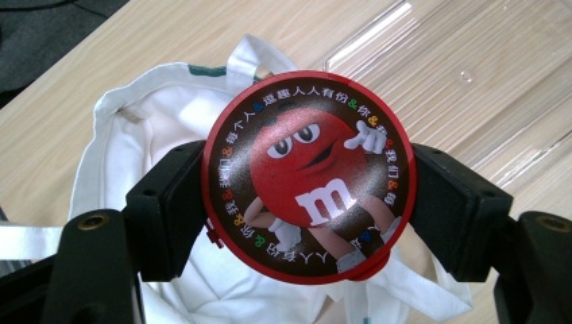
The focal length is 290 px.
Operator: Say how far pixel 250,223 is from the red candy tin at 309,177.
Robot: approx. 2.2 cm
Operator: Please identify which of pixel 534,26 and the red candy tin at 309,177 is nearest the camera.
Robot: the red candy tin at 309,177
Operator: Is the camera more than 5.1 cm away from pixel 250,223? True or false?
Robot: true
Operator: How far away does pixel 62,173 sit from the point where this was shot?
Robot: approx. 34.0 cm
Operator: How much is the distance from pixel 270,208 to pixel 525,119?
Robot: approx. 31.4 cm
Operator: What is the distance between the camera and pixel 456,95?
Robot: approx. 29.4 cm
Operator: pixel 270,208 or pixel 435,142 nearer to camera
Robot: pixel 270,208
